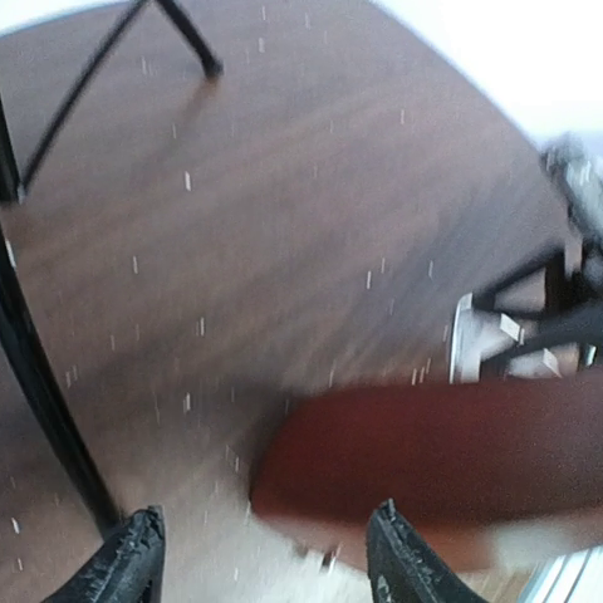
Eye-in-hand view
For the tripod leg near 212,68, what's the left/right correction for the gripper? Answer: 5.1cm to the left
Up or down, in the image from the gripper's camera, to point the fingers at the tripod leg near 212,68? Answer: up
how far is the tripod leg near 212,68 in front of gripper along the direction its pointing Answer: about 33.5cm
